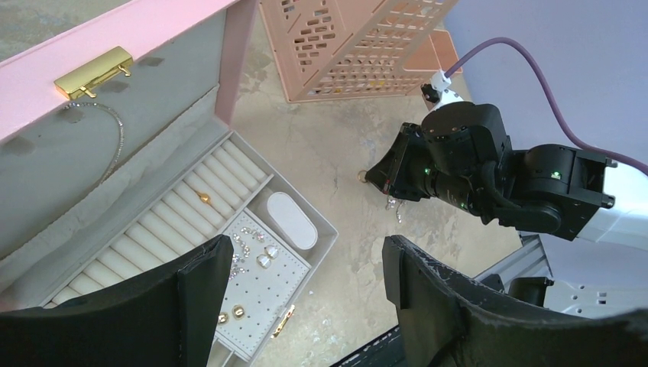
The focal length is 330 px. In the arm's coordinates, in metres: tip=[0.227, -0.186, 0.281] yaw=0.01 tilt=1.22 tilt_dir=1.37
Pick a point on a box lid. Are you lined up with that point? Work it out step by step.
Box lid: pixel (149, 101)
Spot straight below the gripper: (198, 275)
Error right in the image ≈ -0.077 m
Error up in the image ≈ 0.101 m
Image right, in the arm's axes = (cos(yaw), sin(yaw)) = (cos(0.01), sin(0.01)) = (1.000, 0.010)
Image up, in the arm's axes = (-sin(yaw), cos(yaw)) = (-0.010, 1.000)
Move = error right × image right + error up × image up = -0.077 × (1.000, 0.010) + 0.101 × (-0.010, 1.000) = (-0.078, 0.100) m
New position = tip + move = (0.227, -0.186) + (-0.078, 0.100) = (0.149, -0.086) m
Distance to move = √((-0.078)² + 0.100²) = 0.127 m
Lined up (within 0.02 m)? 0.127 ≥ 0.02, so no
